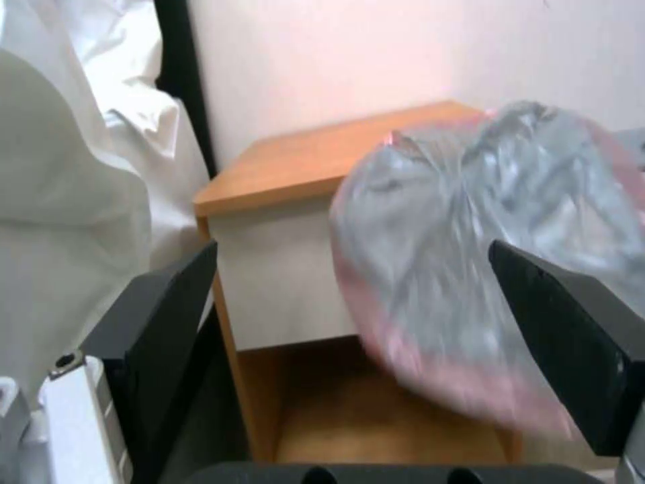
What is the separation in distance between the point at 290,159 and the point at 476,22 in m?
0.42

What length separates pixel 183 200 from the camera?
0.49 metres

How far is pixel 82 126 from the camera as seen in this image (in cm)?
19.0

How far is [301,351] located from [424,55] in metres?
0.54

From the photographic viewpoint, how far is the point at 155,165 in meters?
0.45

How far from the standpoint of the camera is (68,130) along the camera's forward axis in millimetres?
182

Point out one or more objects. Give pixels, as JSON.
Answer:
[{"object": "bag", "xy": [484, 269]}]

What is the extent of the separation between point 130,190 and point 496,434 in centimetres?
57.1

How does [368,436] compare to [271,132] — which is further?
[271,132]

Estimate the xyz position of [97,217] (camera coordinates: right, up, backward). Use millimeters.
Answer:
(-159, 12, -232)

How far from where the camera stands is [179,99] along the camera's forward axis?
62.7 cm

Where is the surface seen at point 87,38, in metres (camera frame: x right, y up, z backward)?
(-0.325, 0.210, -0.452)

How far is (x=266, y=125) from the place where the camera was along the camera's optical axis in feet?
2.24

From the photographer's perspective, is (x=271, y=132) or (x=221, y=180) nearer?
(x=221, y=180)

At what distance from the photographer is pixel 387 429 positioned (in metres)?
0.57

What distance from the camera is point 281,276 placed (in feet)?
1.33

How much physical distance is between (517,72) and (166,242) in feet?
2.12

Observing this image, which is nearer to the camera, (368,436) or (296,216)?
(296,216)
